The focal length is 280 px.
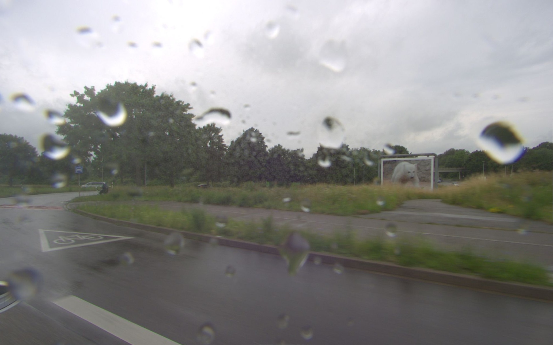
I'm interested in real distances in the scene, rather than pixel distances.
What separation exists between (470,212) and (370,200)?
3.90 m

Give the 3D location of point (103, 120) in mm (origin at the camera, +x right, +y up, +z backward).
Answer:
(-17977, 5762, -29398)

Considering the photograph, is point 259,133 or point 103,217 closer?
point 103,217

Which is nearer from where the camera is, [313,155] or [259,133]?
[259,133]

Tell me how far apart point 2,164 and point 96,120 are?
181ft

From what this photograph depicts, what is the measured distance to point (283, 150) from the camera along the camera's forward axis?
208ft

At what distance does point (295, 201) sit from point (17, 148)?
79.2m

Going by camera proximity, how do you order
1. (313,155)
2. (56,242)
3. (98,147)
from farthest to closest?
(313,155) > (98,147) > (56,242)

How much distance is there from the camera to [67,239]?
738 cm

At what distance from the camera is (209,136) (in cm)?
5182

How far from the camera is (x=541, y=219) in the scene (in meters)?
8.94

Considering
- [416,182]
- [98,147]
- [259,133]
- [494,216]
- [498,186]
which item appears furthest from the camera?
[259,133]

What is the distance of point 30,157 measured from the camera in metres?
66.3

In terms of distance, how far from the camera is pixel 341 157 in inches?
2548

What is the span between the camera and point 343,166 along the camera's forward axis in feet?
214

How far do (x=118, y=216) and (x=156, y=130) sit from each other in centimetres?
2090

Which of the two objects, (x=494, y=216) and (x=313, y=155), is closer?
(x=494, y=216)

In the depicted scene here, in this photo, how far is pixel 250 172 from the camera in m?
57.7

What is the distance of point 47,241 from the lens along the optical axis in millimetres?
7067

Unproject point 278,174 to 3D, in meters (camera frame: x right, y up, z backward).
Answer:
(0.32, 0.80, -62.78)

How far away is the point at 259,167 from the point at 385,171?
27.0 metres

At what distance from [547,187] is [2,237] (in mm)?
20079

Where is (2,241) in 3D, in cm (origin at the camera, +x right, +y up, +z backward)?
(-679, -153, -699)
